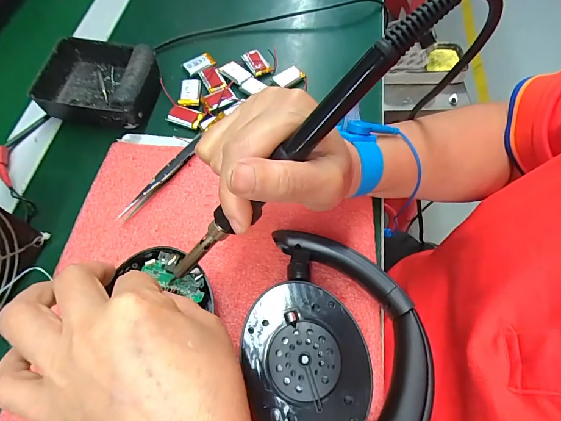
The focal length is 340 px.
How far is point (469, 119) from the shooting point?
27.7 centimetres

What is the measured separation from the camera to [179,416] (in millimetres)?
131

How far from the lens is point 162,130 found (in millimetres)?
316

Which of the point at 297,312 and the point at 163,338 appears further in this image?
the point at 297,312

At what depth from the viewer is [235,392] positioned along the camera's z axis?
14.6 cm

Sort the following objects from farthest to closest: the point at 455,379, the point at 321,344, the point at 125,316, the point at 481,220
the point at 481,220 > the point at 455,379 > the point at 321,344 > the point at 125,316

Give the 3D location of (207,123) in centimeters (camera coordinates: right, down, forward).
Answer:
(-6.7, -7.9, 31.2)

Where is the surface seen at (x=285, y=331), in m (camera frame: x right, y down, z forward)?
(0.003, 0.072, 0.203)

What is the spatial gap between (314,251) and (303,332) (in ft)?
0.183

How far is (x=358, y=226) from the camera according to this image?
26.5 cm

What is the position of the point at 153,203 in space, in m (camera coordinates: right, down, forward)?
(-0.102, -0.006, 0.275)

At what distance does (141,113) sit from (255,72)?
4.68 inches

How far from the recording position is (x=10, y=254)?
235mm

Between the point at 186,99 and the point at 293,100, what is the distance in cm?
19.0

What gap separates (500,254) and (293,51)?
28.2 cm

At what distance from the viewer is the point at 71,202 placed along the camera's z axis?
287 millimetres

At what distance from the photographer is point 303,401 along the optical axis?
186 millimetres

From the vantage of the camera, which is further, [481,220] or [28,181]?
[28,181]

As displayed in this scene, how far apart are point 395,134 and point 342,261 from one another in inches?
3.94

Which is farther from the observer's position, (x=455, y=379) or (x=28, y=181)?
(x=28, y=181)

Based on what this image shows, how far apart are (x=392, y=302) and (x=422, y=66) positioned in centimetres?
47.2

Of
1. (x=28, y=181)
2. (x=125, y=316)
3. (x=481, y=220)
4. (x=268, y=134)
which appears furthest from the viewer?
(x=28, y=181)

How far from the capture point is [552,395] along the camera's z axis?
6.18 inches
